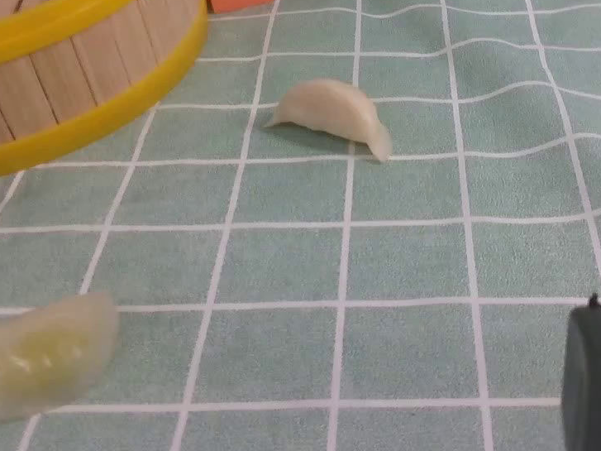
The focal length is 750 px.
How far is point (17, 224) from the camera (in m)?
0.304
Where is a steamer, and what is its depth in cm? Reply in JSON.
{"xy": [28, 75], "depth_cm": 30.6}
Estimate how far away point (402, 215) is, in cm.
29.9
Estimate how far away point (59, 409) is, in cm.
24.1
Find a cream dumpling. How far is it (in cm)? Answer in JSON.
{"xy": [332, 112], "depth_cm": 32.3}
